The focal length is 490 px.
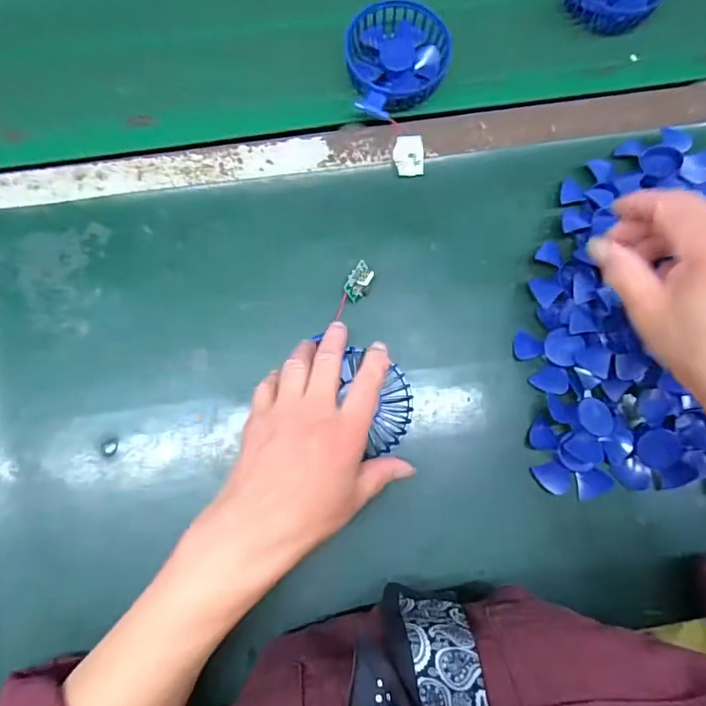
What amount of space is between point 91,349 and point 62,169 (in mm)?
160

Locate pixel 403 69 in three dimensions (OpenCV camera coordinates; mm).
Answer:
(44, -249, 434)

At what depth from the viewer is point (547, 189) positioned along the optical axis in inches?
16.57

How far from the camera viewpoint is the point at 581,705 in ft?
0.691

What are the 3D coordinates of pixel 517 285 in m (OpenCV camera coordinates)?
(0.136, -0.056, 0.409)

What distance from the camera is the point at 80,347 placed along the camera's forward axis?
39.0 cm

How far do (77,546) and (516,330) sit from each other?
0.381 m

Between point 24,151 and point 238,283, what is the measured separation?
1.721ft

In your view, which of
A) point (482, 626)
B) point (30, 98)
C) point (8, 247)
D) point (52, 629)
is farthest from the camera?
point (30, 98)

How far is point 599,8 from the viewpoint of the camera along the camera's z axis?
440 mm

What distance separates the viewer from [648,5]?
44.2 centimetres

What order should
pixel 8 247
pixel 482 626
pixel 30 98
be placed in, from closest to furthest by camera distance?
pixel 482 626, pixel 8 247, pixel 30 98

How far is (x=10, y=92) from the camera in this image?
2.281 ft

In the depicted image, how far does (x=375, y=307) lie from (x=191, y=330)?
5.90 inches

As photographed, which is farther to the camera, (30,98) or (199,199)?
(30,98)

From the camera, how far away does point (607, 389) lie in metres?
0.391

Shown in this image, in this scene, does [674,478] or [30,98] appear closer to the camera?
[674,478]

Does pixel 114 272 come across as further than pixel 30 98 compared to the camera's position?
No

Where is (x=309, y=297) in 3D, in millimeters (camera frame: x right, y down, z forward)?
(-36, -46, 404)

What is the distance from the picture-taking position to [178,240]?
40.8 cm

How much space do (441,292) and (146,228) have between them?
0.825 feet

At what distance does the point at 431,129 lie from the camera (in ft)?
1.391

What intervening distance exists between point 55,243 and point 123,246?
0.173 feet
